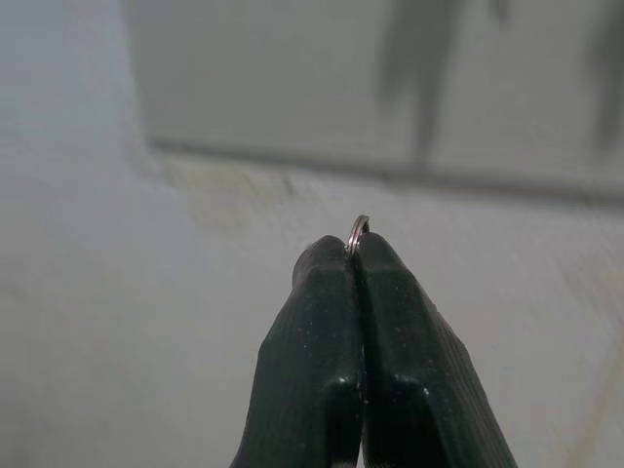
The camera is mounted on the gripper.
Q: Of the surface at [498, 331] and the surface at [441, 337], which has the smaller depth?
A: The surface at [441, 337].
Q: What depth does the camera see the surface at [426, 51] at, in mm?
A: 146 millimetres.
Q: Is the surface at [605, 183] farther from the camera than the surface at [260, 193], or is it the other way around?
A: The surface at [260, 193].
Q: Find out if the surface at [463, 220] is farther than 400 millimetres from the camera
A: No.
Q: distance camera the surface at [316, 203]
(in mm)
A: 194 millimetres.
